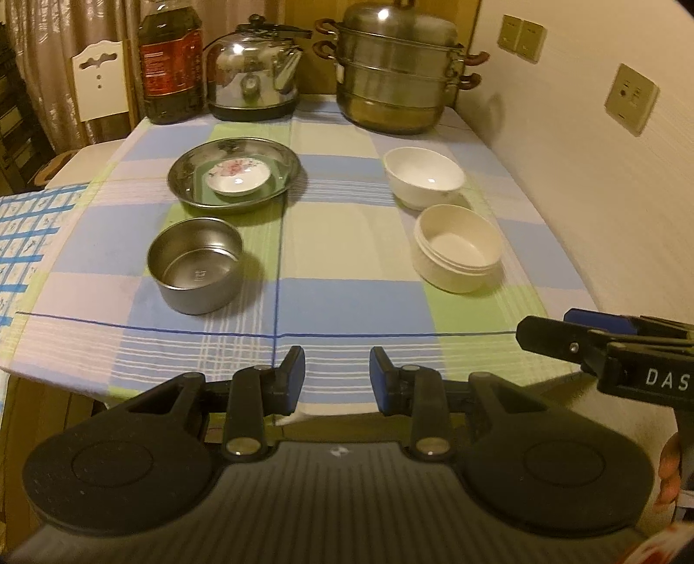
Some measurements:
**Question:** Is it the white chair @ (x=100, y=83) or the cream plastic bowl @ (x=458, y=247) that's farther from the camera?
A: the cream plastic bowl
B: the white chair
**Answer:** B

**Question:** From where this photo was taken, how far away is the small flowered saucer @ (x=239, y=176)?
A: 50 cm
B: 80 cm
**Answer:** A

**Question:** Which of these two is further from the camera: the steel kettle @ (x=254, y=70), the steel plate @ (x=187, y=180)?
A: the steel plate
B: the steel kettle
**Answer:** B

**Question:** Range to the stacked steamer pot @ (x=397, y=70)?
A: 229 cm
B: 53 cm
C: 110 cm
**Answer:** B

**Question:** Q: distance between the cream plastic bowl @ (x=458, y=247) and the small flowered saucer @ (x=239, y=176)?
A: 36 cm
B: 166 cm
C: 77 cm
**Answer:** A

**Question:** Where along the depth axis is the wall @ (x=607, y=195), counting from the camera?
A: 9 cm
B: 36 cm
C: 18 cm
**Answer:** B

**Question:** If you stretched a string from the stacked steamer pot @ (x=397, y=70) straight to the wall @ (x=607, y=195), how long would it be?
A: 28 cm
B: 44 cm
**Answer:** B

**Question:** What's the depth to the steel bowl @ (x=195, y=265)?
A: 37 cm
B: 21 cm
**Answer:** A

